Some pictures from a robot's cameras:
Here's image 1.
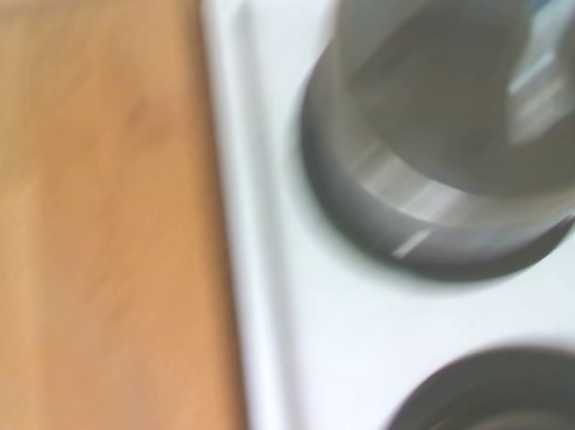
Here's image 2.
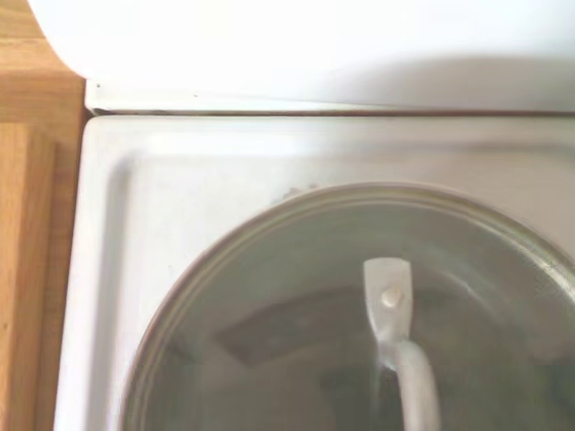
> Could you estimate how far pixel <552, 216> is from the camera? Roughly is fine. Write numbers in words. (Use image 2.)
thirty centimetres
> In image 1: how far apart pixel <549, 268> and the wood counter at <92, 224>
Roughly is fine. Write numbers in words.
twenty-seven centimetres
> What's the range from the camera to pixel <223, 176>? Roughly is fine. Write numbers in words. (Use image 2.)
thirty centimetres
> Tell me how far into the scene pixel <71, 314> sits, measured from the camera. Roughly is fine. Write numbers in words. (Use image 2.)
twenty-nine centimetres
